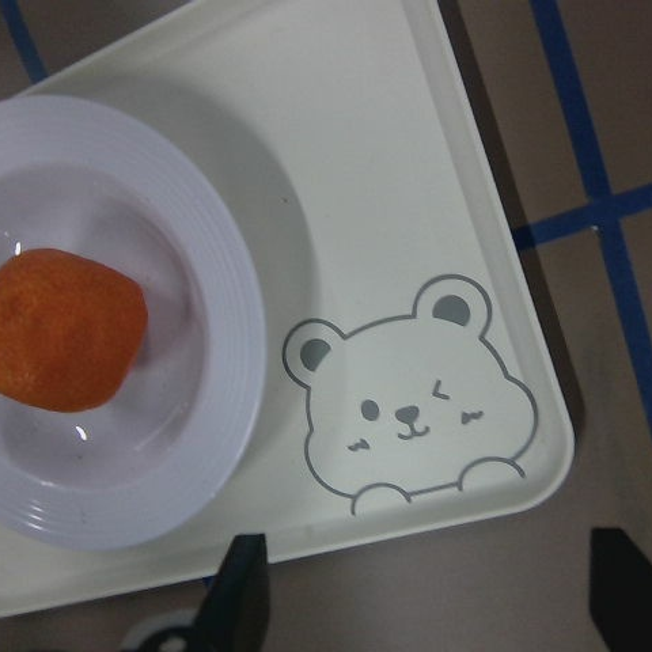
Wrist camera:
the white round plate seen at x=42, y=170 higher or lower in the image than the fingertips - higher
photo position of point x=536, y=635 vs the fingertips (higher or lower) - lower
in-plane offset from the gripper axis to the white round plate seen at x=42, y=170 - 6.6 inches left, 4.5 inches up
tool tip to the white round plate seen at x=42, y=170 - 9.9 inches
